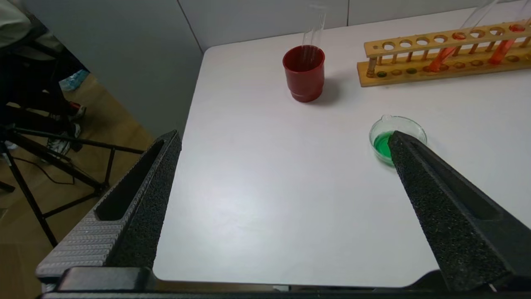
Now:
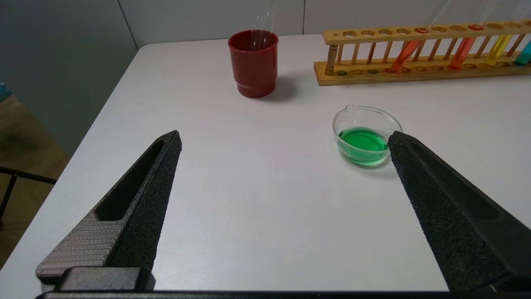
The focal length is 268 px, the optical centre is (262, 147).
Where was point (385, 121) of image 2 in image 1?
[413, 128]
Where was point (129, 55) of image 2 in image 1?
[195, 55]
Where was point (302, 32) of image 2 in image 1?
[347, 24]
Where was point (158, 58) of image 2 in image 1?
[222, 63]
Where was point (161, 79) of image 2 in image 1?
[228, 86]
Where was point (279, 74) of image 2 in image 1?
[326, 78]
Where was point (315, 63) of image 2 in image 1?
[358, 64]
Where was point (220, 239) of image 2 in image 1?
[287, 221]
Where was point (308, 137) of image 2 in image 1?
[350, 140]
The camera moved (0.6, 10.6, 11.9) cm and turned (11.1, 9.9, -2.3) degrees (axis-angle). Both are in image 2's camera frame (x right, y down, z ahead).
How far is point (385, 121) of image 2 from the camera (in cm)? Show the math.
Match in image 1: (413, 128)
Lens distortion: small
Without the rotation = (413, 128) rotated by (-11.1, -9.9, 2.3) degrees = (357, 184)
Parallax in y = 184 - 121 = 63 px
Pixels from centre = 184 - 147 = 37 px
Depth = (focal length · move down - pixels from centre · move ahead) / parallax = (268 · 10.6 - 37 · 11.9) / 63 = (2840.8 - 440.3) / 63 = 2400.5 / 63 = 38.1 cm
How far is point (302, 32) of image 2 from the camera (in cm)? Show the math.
Match in image 1: (347, 24)
Lens distortion: small
Without the rotation = (347, 24) rotated by (-11.1, -9.9, 2.3) degrees = (298, 88)
Parallax in y = 88 - 32 = 56 px
Pixels from centre = 88 - 147 = -59 px
Depth = (focal length · move down - pixels from centre · move ahead) / parallax = (268 · 10.6 - (-59) · 11.9) / 56 = (2840.8 - (-702.1)) / 56 = 3542.9 / 56 = 63.3 cm
